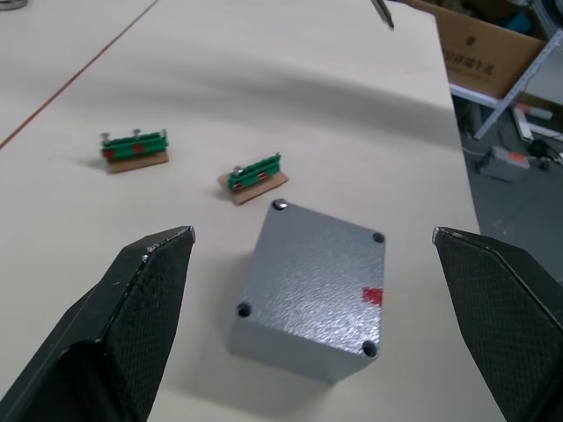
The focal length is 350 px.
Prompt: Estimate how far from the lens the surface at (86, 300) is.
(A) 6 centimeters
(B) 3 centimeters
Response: A

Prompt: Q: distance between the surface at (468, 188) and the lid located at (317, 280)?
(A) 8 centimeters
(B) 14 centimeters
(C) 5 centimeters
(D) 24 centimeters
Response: D

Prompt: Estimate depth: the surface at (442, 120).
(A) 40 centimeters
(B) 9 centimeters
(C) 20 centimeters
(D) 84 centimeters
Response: A

